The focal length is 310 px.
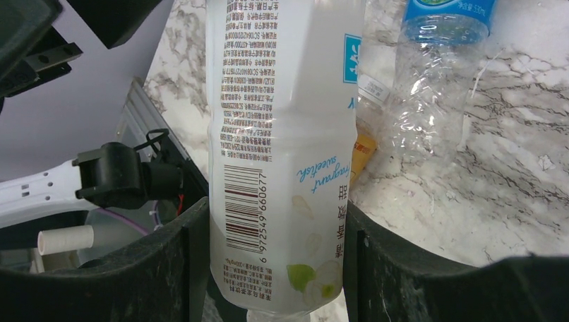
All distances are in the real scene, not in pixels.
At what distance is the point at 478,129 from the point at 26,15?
28.9 centimetres

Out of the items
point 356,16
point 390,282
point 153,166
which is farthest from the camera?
point 153,166

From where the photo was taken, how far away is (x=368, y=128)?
0.881ft

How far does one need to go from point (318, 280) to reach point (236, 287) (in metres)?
0.030

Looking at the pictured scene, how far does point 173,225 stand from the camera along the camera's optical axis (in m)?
0.105

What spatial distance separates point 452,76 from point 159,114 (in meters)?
0.514

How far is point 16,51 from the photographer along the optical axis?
0.415ft

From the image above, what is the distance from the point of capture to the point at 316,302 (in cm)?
11.0

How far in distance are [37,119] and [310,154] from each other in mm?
721

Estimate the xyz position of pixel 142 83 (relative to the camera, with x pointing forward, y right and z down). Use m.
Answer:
(0.665, -0.306, -0.167)

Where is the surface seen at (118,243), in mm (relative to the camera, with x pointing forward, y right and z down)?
(695, -377, 187)

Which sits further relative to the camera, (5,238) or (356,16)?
(5,238)

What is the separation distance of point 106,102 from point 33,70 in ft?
1.817

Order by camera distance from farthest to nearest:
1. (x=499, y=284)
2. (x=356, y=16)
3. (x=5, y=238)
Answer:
(x=5, y=238)
(x=356, y=16)
(x=499, y=284)

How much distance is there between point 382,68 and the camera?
0.303 meters

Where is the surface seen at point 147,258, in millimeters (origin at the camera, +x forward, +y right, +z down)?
(76, -34, 24)

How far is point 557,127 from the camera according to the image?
0.215m

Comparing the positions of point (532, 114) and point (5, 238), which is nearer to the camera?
point (532, 114)

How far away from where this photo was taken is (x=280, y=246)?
0.105 meters

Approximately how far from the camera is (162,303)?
8.0 centimetres

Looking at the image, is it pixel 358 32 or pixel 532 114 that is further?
pixel 532 114

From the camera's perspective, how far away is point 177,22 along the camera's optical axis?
567 millimetres

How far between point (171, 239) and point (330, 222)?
53mm
